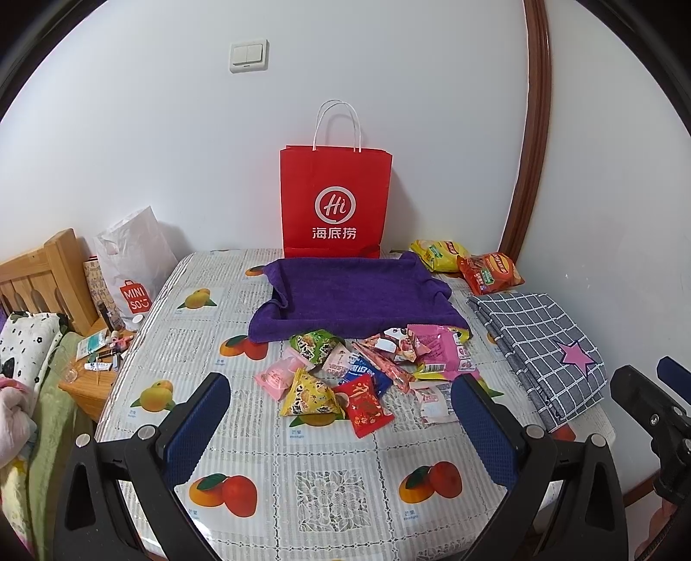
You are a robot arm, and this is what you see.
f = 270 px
**I need to know if the spot at x=315, y=173 is closer than 86 centimeters to the camera. Answer yes or no.**
Yes.

**What's the camera depth reading for the spot at x=393, y=188? Round it. Reply in plain English.**
The spot at x=393, y=188 sits about 64 centimeters away.

**Depth reading at the spot at x=245, y=157? Round it. Reply in plain English.**
The spot at x=245, y=157 sits about 54 centimeters away.

**If you measured from the camera, how much farther would the spot at x=270, y=102 be than the spot at x=283, y=437? Round it. Reply in plain English.**
Looks like 18 centimeters.

**How far from the camera would you say the spot at x=252, y=444 is? Round it. Reply in plain English.**
28 centimeters.

**What's the camera depth reading for the spot at x=268, y=355? Round it. Reply in plain English.**
Somewhere near 40 centimeters.

